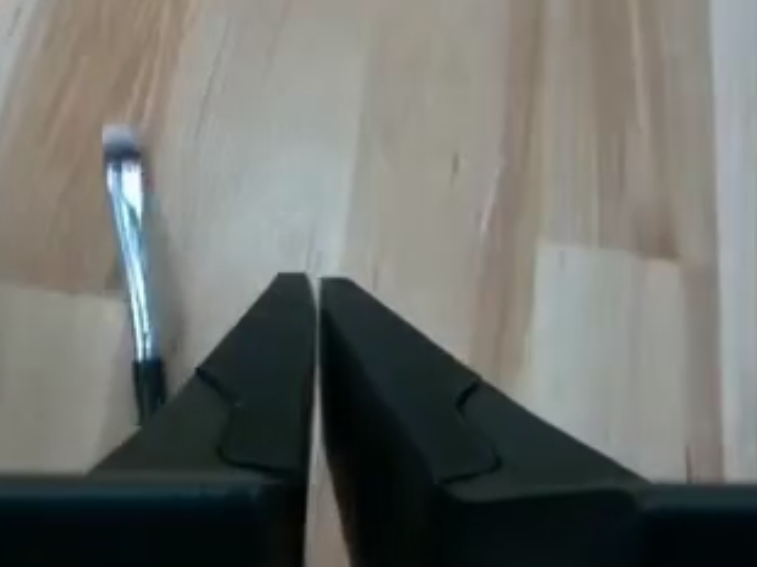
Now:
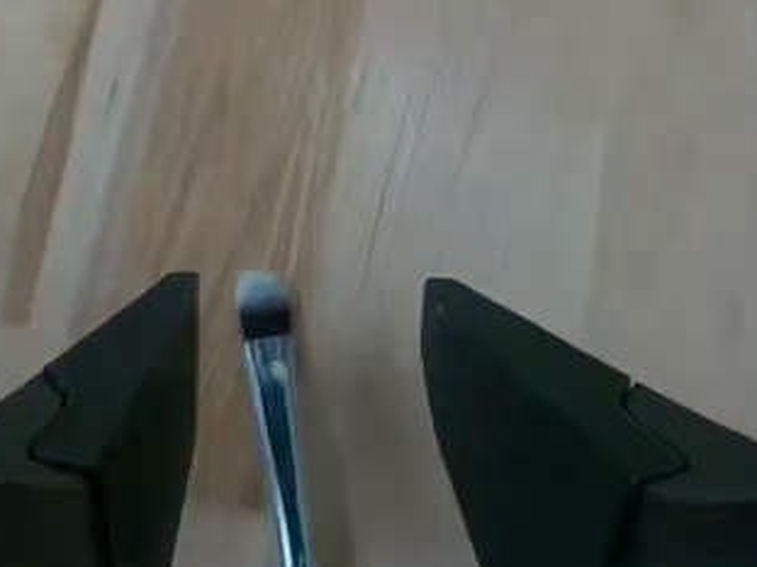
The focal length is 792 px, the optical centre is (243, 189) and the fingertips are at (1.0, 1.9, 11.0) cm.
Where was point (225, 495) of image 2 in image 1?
[94, 284]
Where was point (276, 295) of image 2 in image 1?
[132, 141]
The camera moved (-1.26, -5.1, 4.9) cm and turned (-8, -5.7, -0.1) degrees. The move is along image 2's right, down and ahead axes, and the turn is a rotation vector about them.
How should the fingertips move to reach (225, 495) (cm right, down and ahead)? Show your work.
Same point in image 1: (94, 284)
Lens distortion: small
Without the rotation = (94, 284) rotated by (8, 5.7, 0.1) degrees = (175, 172)
Parallax in y = 172 - 495 = -323 px
Pixels from centre = 172 - 189 = -17 px
Depth = (focal length · move down - pixels from centre · move ahead) / parallax = (792 · (-5.1) - (-17) · 4.9) / (-323) = (-4039.2 - (-83.3)) / (-323) = -3955.9 / (-323) = 12.2 cm
Right of the camera = (x - centre x) · depth / focal length = (225 - 243) · 12.2 / 792 = -0.3 cm
Down from the camera = (y - centre y) · depth / focal length = (495 - 189) · 12.2 / 792 = 4.7 cm
From the fingertips = (right, down, depth) - fingertips = (-0.3, 4.7, 12.2) - (1.0, 1.9, 11.0) = (-1.3, 2.8, 1.2) cm
Is that point where the fingertips would close? no
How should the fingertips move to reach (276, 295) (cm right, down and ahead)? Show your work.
Same point in image 1: (132, 141)
Lens distortion: small
Without the rotation = (132, 141) rotated by (8, 5.7, 0.1) degrees = (211, 29)
Parallax in y = 29 - 295 = -266 px
Pixels from centre = 29 - 189 = -160 px
Depth = (focal length · move down - pixels from centre · move ahead) / parallax = (792 · (-5.1) - (-160) · 4.9) / (-266) = (-4039.2 - (-784)) / (-266) = -3255.2 / (-266) = 12.2 cm
Right of the camera = (x - centre x) · depth / focal length = (276 - 243) · 12.2 / 792 = 0.5 cm
Down from the camera = (y - centre y) · depth / focal length = (295 - 189) · 12.2 / 792 = 1.6 cm
From the fingertips = (right, down, depth) - fingertips = (0.5, 1.6, 12.2) - (1.0, 1.9, 11.0) = (-0.5, -0.3, 1.2) cm
Is that point where the fingertips would close? maybe
